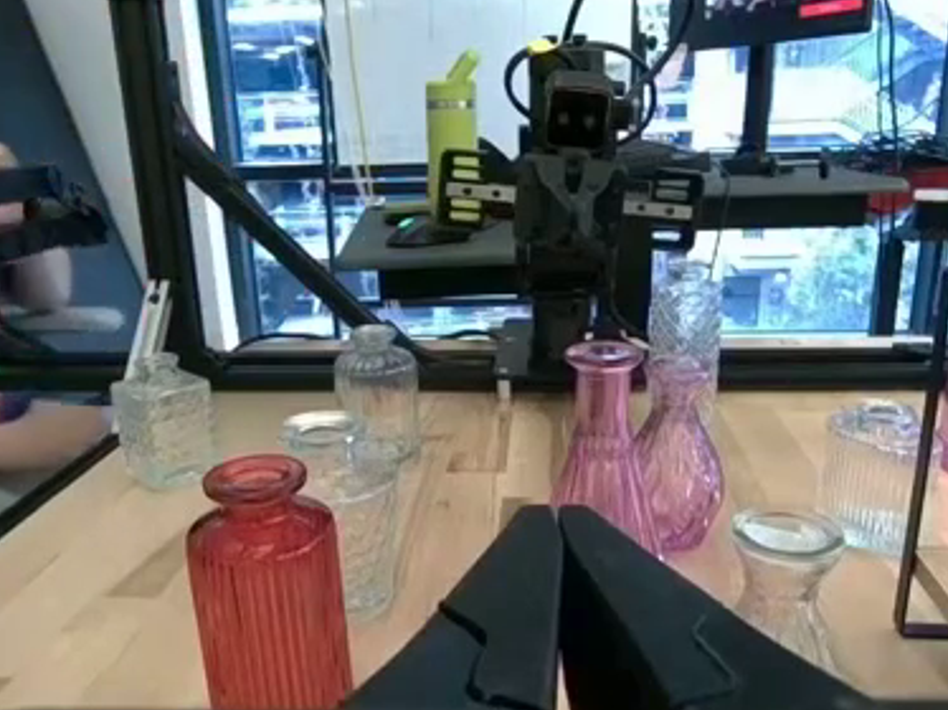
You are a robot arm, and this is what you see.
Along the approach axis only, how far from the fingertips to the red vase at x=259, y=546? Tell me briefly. 14.3 cm ahead.
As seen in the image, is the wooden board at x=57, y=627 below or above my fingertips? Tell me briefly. The wooden board at x=57, y=627 appears below the fingertips in the image.
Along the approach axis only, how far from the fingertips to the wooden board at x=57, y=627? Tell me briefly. 26.2 cm ahead.
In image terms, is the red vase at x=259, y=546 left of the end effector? Yes.
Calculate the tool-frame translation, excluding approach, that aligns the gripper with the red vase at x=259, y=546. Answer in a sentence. It's 8.6 cm left and 8.7 cm down in the gripper's frame.
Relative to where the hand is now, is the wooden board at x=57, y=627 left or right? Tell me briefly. Hmm, left.
